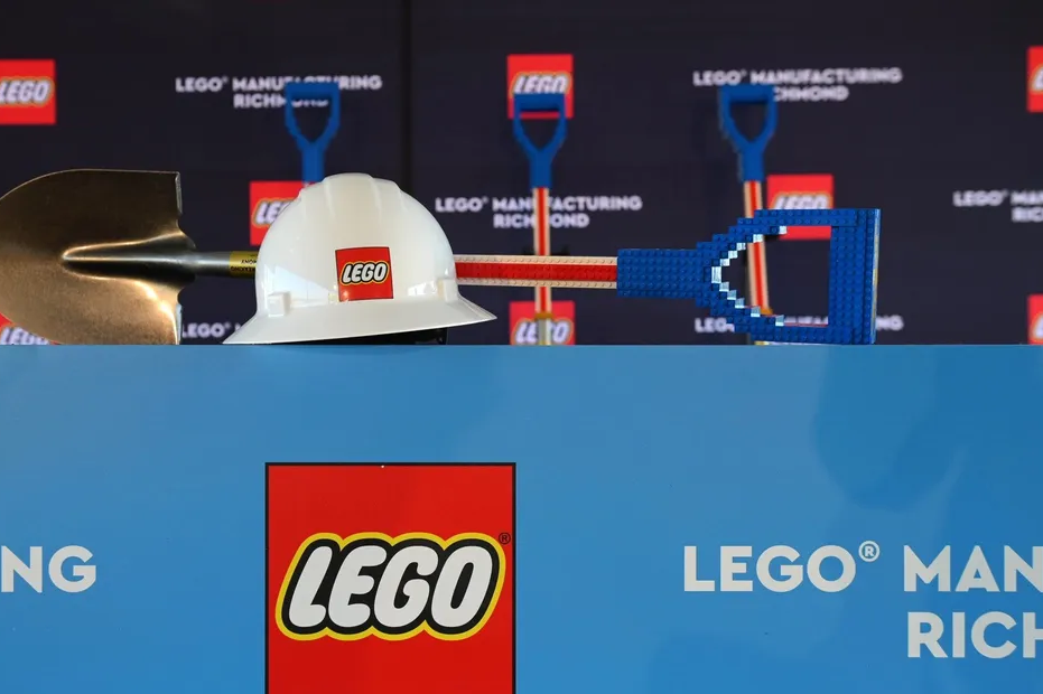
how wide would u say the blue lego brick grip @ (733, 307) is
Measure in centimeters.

I'd estimate 14.0 cm.

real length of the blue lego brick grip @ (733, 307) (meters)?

Roughly 0.279 m at its longest.

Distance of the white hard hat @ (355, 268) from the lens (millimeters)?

Roughly 1379 mm.

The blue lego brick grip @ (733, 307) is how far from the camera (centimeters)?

That's 133.0 cm.

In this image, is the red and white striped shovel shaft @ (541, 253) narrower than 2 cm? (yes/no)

no

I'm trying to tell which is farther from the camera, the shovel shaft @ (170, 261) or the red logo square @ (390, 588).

The shovel shaft is farther.

